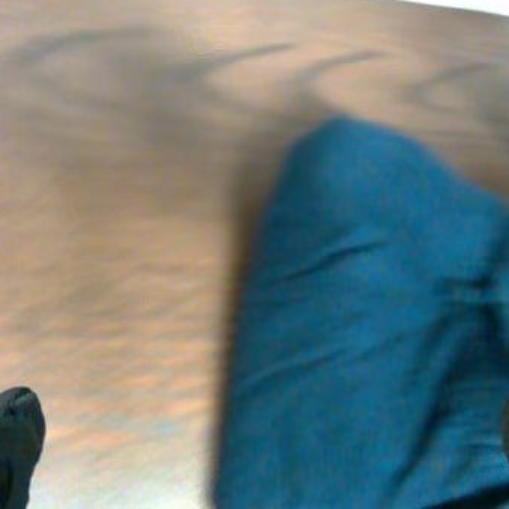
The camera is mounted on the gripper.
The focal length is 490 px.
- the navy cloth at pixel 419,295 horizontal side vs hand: Right
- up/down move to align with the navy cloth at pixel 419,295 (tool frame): Down 123 mm
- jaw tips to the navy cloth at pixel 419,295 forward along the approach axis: 232 mm
